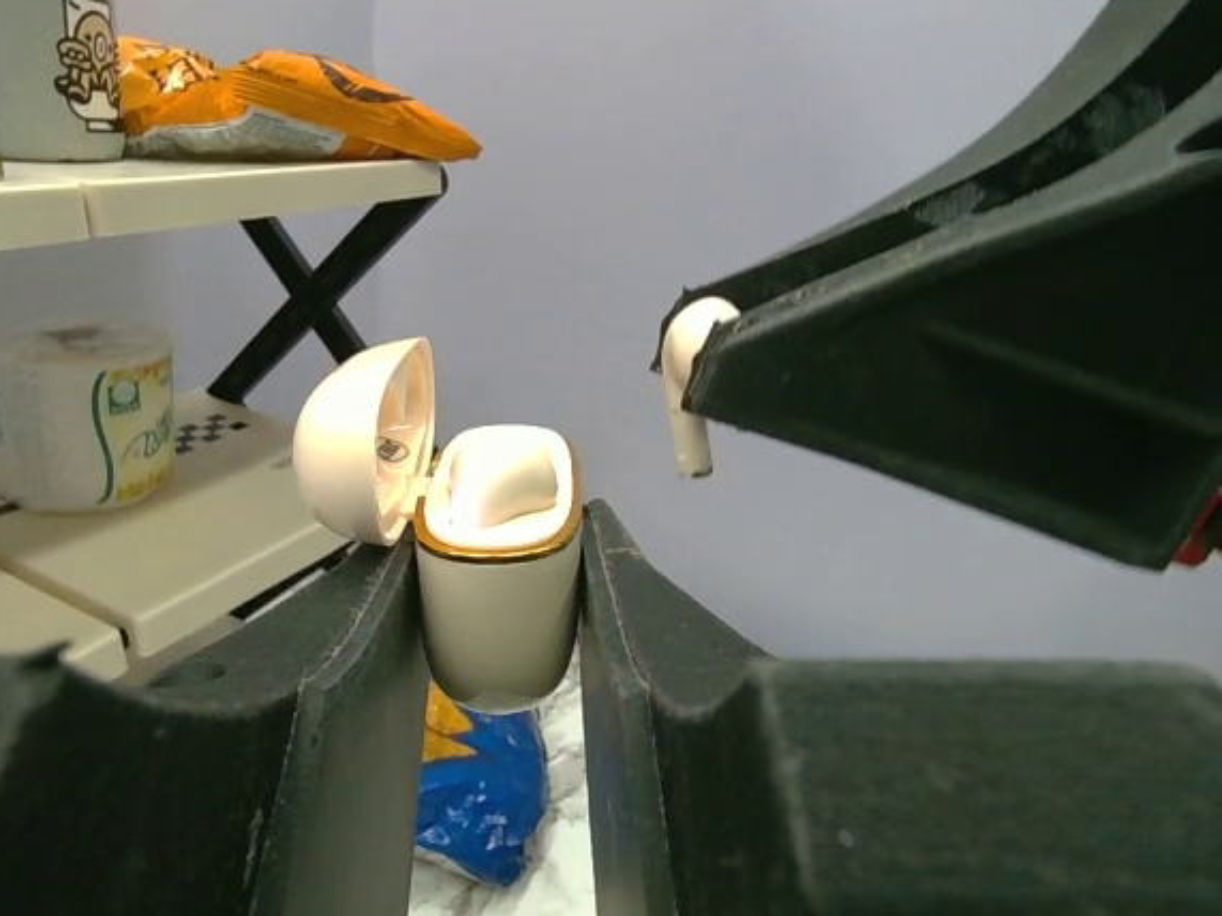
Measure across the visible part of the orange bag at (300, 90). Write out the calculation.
Actual span ~ 5.1 cm
Endpoints: (299, 158), (301, 53)
Span in pixels = sqrt((301 - 299)**2 + (158 - 53)**2) = 105 px
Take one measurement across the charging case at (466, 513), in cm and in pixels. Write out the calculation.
Actual span ~ 5.2 cm
Endpoints: (351, 357), (571, 655)
Span in pixels = sqrt((571 - 351)**2 + (655 - 357)**2) = 370 px
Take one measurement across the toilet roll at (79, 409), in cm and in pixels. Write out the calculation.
Actual span ~ 11.2 cm
Endpoints: (77, 326), (82, 510)
Span in pixels = sqrt((82 - 77)**2 + (510 - 326)**2) = 184 px
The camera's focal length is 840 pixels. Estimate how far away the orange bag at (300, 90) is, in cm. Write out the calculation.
Depth = focal length * actual span / span in pixels = 840 * 5.1 / 105 = 40.8 cm
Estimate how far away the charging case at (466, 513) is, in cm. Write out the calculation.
Depth = focal length * actual span / span in pixels = 840 * 5.2 / 370 = 11.8 cm
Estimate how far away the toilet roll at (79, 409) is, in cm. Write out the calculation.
Depth = focal length * actual span / span in pixels = 840 * 11.2 / 184 = 51.1 cm
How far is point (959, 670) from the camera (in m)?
0.034
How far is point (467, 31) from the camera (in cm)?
78.2
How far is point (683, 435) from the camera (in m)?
0.145
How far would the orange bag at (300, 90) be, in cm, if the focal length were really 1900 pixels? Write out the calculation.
Depth = focal length * actual span / span in pixels = 1900 * 5.1 / 105 = 92.3 cm
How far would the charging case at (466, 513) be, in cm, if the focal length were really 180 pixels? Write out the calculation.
Depth = focal length * actual span / span in pixels = 180 * 5.2 / 370 = 2.5 cm
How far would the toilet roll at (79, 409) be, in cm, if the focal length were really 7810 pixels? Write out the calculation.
Depth = focal length * actual span / span in pixels = 7810 * 11.2 / 184 = 475.4 cm
